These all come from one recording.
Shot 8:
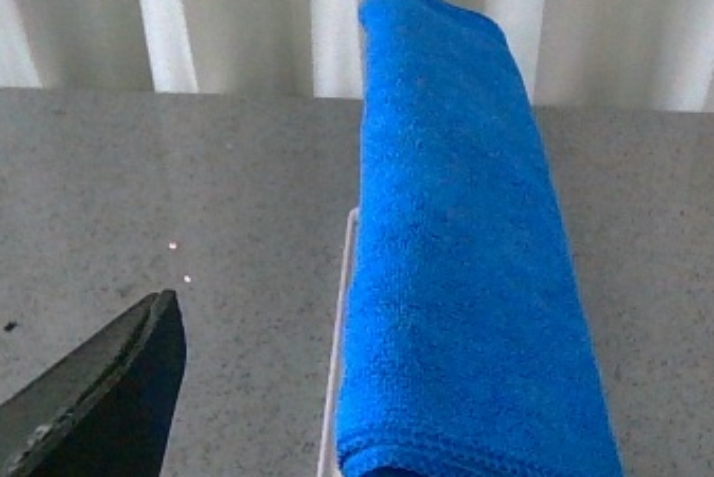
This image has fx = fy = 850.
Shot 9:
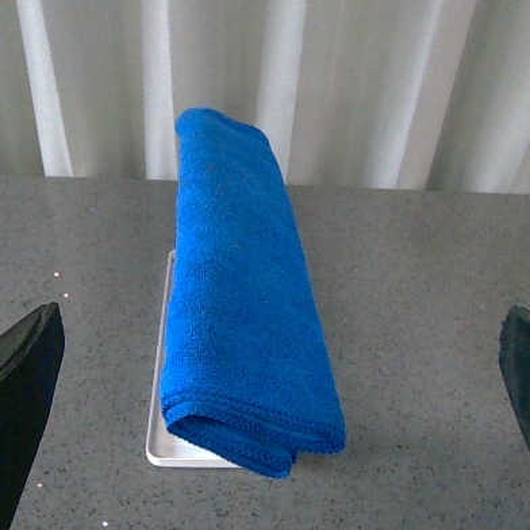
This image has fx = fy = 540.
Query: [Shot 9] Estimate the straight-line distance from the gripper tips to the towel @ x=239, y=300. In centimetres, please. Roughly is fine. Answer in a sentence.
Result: The straight-line distance between the gripper tips and the towel @ x=239, y=300 is 24 cm.
